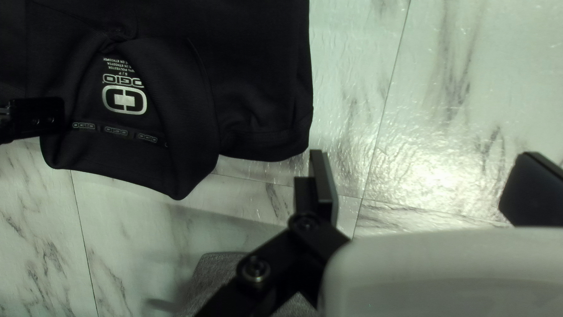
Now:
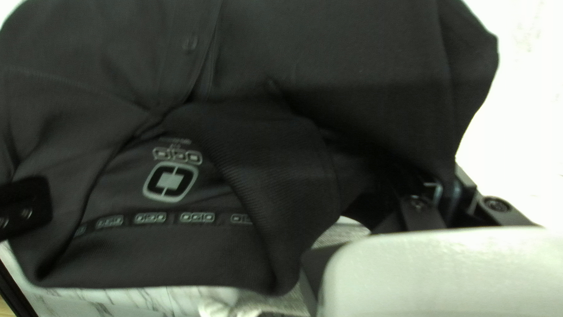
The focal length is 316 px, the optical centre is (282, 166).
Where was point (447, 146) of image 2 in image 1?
moved
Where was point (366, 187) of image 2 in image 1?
moved
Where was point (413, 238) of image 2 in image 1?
on the gripper
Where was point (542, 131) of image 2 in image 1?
[475, 180]
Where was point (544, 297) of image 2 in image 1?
on the gripper
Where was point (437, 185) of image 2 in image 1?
moved
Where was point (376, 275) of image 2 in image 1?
on the gripper
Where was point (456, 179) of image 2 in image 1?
moved
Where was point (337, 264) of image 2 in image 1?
on the gripper
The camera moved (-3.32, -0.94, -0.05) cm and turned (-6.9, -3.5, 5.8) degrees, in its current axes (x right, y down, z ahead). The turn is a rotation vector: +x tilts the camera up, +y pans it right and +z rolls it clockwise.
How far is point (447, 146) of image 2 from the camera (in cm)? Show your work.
Match in image 1: it moved, so can't triangulate
Depth ≈ 12.7 cm
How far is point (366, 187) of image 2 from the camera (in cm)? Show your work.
Match in image 1: it moved, so can't triangulate
Depth ≈ 15.2 cm
